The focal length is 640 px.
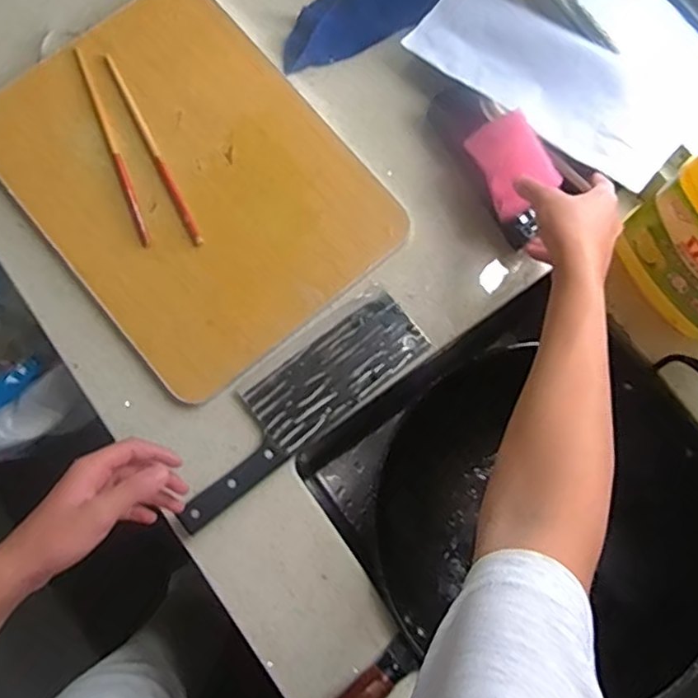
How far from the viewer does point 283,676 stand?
0.582 m

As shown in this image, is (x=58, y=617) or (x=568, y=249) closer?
(x=568, y=249)

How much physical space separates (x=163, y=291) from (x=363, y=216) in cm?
21.5

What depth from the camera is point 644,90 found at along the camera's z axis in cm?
62.1

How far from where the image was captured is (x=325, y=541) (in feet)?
1.997

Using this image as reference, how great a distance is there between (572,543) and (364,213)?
16.54 inches

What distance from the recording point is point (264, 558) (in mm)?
604

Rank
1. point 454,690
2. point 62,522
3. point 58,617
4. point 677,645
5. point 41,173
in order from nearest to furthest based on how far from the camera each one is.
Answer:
1. point 454,690
2. point 62,522
3. point 677,645
4. point 41,173
5. point 58,617

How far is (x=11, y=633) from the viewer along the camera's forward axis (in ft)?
3.944

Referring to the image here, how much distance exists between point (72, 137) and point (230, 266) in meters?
0.215

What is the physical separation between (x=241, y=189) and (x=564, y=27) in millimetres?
368

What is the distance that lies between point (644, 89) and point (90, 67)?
563mm

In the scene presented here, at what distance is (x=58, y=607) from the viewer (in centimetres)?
124.6

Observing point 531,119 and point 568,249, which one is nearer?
point 568,249

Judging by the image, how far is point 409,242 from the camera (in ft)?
2.212

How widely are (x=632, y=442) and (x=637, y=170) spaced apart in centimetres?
27.7

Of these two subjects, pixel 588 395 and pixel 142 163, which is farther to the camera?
pixel 142 163

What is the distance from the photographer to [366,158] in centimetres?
69.7

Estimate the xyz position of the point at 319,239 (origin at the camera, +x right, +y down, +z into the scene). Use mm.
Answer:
(-30, -112, 661)

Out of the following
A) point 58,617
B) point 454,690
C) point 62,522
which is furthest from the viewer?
point 58,617

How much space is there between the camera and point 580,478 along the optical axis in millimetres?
347

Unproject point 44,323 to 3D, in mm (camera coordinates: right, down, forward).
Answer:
(-305, -26, 647)

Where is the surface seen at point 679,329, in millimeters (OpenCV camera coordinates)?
(334, -20, 650)
